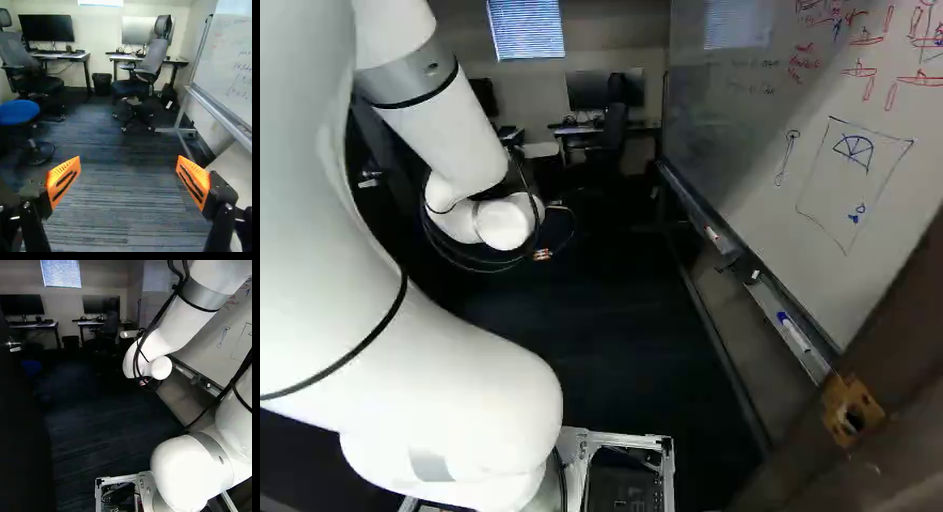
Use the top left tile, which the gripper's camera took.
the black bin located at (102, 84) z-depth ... 2.47 m
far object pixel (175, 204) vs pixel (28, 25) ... pixel (28, 25)
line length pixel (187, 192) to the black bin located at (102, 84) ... 2.18 m
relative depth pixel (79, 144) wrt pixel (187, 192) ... 0.43 m
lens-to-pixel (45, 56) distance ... 1.93 m
